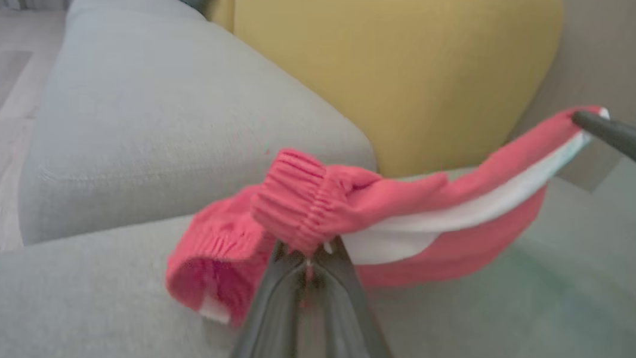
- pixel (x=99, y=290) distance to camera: 18.0 cm
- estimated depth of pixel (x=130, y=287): 18.7 cm
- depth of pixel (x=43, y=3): 231.0 cm
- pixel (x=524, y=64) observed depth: 54.9 cm
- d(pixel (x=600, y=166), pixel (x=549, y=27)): 30.3 cm
